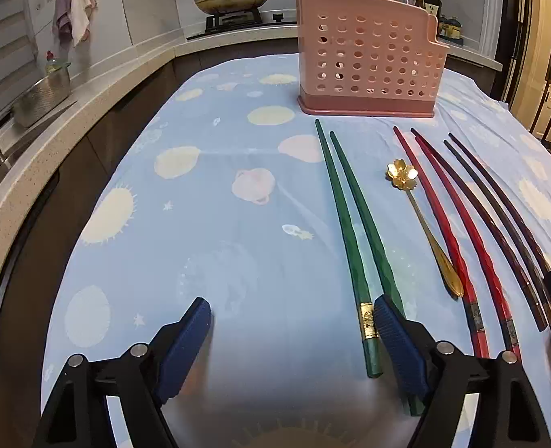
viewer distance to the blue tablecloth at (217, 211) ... 176 millimetres
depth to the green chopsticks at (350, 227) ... 156 millimetres
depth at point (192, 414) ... 91 millimetres
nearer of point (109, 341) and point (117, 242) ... point (109, 341)
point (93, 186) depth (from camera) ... 344 millimetres
